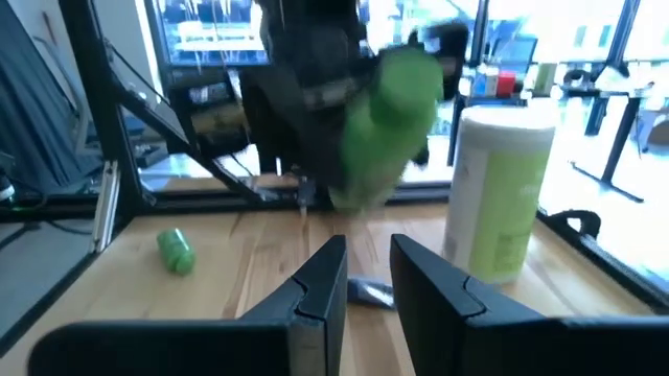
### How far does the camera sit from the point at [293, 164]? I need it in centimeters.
19.5 cm.

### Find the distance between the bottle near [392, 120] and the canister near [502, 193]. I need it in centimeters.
31.7 cm.

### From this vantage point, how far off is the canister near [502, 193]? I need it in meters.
0.385 m.

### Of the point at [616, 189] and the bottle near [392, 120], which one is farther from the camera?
The point at [616, 189].

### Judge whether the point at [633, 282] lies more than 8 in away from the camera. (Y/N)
Y.

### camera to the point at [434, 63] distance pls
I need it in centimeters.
11.4 cm.

